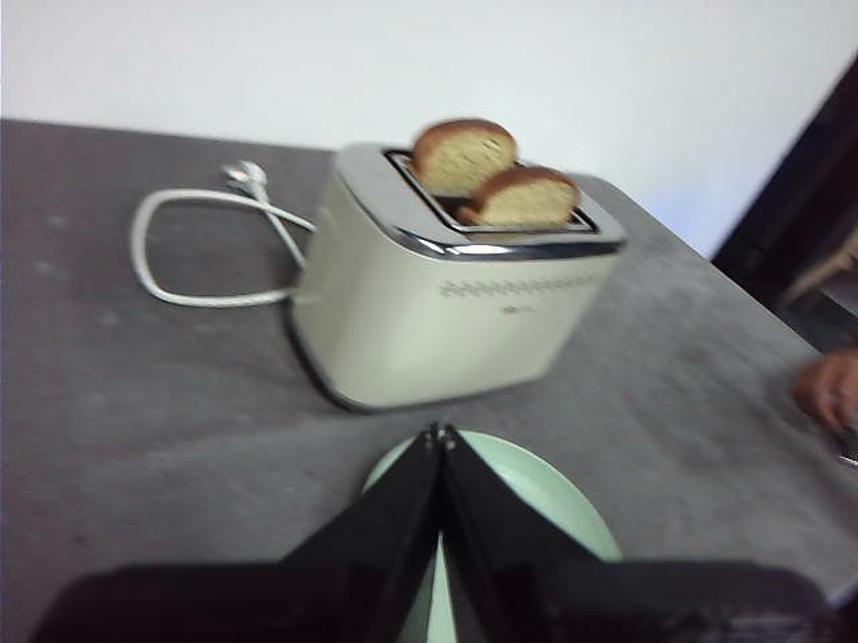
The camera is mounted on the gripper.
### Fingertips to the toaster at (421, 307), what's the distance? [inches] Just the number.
11.8

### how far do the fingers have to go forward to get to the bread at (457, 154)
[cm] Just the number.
38.5

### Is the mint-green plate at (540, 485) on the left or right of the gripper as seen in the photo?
right

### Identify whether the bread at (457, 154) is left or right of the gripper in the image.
right

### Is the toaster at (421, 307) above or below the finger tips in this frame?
above

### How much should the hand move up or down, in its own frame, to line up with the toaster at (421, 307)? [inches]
down by 2.7

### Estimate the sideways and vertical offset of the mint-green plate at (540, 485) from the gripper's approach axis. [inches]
right by 3.3; down by 9.0

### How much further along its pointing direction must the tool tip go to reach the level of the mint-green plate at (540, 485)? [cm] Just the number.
30.4

